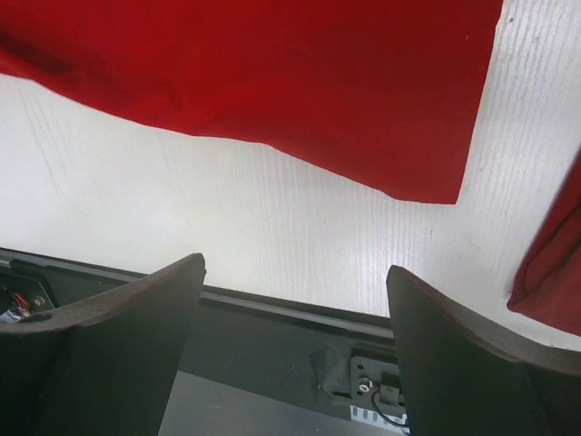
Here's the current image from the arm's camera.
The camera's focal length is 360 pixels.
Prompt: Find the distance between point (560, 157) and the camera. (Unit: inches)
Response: Roughly 7.7 inches

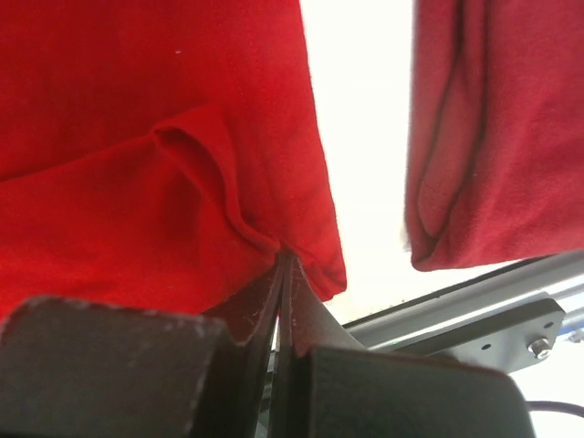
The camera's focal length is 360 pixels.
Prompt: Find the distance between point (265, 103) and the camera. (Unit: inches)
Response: Roughly 4.0 inches

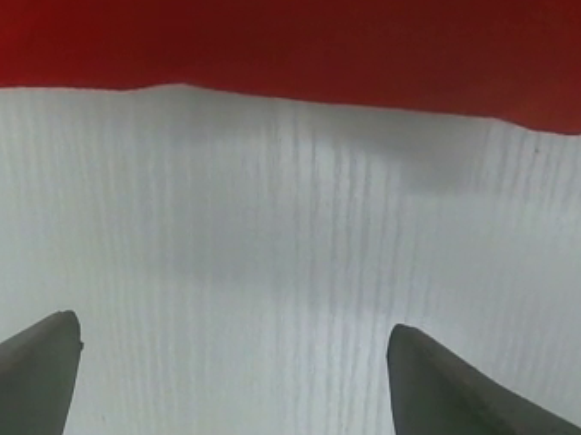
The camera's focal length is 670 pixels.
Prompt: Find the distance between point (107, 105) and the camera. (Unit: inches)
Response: Roughly 7.6 inches

